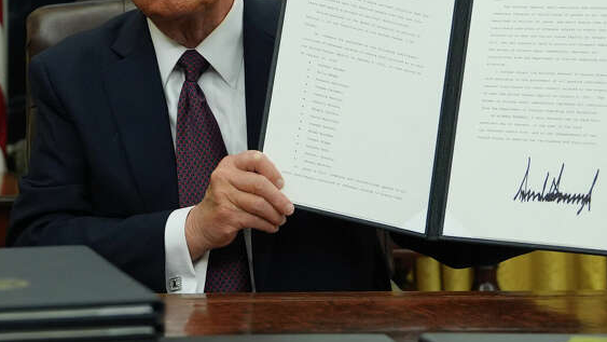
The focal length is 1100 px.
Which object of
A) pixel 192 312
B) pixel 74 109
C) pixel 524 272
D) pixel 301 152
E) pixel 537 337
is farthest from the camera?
pixel 524 272

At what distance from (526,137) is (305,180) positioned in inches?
11.9

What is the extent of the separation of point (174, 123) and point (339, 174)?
1.34 feet

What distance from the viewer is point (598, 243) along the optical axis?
1.46m

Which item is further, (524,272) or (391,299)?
(524,272)

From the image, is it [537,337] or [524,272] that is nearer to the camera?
[537,337]

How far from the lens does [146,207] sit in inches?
70.3

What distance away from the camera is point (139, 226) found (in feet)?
5.49

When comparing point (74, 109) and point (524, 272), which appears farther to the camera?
point (524, 272)

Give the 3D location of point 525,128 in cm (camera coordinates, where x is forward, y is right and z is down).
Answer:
(150, 30, -6)

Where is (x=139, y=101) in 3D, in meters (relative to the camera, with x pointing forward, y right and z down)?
(1.80, -0.27, -0.11)

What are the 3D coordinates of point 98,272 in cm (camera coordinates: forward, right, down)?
(89, -17, 8)

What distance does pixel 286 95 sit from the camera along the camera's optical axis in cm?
152

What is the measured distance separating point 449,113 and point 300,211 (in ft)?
1.06

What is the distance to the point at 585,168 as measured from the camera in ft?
4.86

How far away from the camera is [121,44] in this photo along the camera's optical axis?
1.88 metres

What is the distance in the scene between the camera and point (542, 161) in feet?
4.88

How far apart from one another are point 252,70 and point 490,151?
19.1 inches

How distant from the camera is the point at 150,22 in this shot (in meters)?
1.91

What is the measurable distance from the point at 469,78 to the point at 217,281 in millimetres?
500

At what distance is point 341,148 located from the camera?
1.52m

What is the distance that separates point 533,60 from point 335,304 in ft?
1.48

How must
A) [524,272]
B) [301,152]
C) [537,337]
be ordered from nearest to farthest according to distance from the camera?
[537,337]
[301,152]
[524,272]
